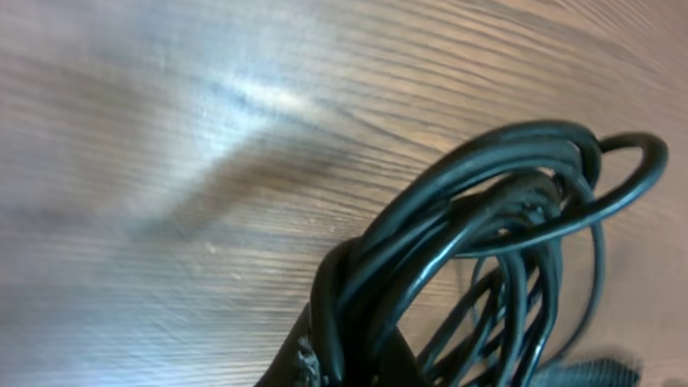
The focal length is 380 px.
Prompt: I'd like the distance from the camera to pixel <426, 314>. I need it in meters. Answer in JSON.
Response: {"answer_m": 0.253}

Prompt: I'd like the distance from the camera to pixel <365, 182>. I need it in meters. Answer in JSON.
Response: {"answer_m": 0.219}

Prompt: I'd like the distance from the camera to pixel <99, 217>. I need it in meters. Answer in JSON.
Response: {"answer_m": 0.164}

